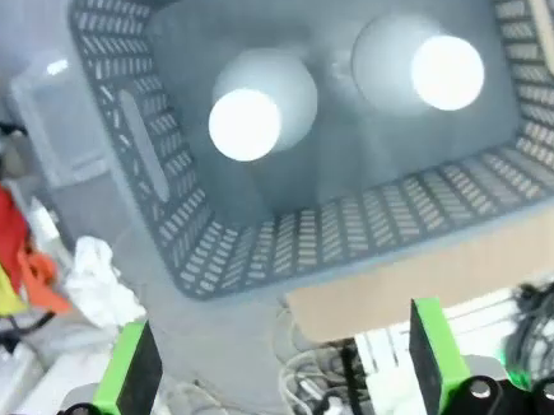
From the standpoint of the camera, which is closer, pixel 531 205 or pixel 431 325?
pixel 431 325

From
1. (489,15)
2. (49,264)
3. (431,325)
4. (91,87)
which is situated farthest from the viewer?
(49,264)

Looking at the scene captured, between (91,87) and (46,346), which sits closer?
(91,87)

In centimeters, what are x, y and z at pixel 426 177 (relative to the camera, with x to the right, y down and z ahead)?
(12.2, -2.4, 36.5)

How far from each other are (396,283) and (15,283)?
120.0cm

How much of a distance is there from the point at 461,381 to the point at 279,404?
161.8 centimetres

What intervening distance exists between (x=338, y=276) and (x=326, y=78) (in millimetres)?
167

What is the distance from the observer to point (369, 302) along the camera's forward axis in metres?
0.43

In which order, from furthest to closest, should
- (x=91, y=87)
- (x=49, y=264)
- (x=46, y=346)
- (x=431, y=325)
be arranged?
(x=46, y=346)
(x=49, y=264)
(x=91, y=87)
(x=431, y=325)

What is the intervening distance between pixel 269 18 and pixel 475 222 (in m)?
0.22

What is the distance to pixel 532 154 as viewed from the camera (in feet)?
1.06

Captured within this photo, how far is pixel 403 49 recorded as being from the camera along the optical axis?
28.4 cm

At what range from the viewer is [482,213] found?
277mm

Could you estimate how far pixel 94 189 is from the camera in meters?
1.37

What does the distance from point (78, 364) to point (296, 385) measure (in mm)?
778

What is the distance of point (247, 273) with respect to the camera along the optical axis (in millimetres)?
315

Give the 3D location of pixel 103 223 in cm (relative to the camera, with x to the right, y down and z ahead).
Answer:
(-55.3, 5.4, 141.0)

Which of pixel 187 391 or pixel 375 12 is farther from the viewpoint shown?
pixel 187 391

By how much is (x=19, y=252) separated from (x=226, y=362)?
777mm

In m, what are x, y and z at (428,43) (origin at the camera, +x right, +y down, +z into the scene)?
(0.081, -0.085, 0.225)

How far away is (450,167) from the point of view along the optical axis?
363mm

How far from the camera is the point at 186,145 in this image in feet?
1.27

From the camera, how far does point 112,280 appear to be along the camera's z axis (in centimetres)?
144.1
